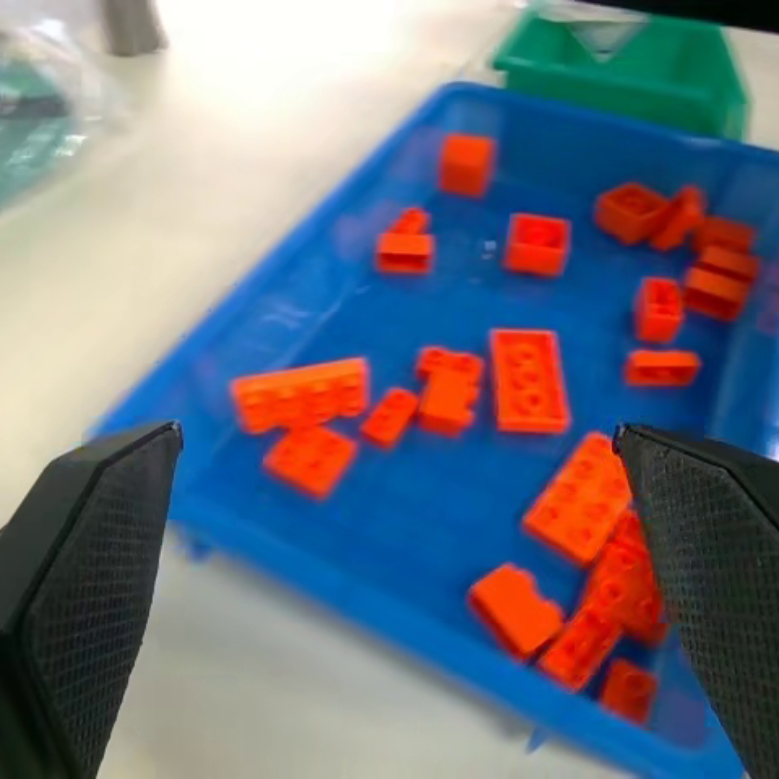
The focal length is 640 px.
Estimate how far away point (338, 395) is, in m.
0.295
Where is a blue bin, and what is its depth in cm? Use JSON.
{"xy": [422, 518], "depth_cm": 27.2}
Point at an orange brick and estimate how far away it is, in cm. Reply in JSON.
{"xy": [305, 396], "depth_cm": 29.0}
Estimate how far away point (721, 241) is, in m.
0.369
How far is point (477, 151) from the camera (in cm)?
41.6
